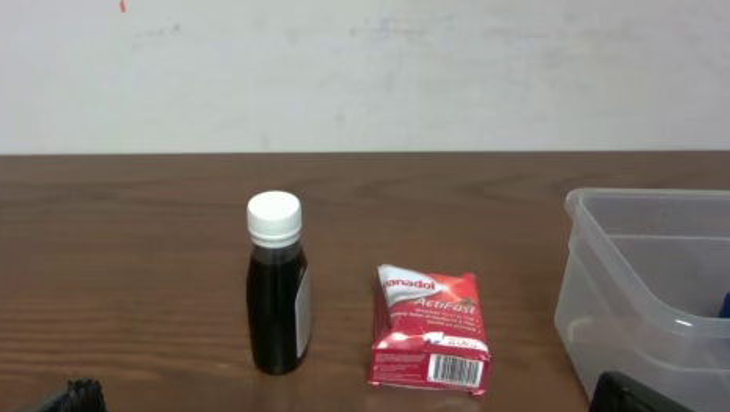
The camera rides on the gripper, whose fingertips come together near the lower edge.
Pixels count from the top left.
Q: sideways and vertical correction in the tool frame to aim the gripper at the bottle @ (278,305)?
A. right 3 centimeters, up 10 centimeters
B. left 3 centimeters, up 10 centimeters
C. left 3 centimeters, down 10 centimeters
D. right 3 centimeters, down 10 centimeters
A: C
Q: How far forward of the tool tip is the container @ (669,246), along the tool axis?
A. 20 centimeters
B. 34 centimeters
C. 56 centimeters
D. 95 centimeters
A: A
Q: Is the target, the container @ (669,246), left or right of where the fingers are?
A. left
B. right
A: B
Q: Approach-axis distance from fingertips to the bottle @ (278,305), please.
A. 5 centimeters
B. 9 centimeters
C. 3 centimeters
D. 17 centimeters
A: D
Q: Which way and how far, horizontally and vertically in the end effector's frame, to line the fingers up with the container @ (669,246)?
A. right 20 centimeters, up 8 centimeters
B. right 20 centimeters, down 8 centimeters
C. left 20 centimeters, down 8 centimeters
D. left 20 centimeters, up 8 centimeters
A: B
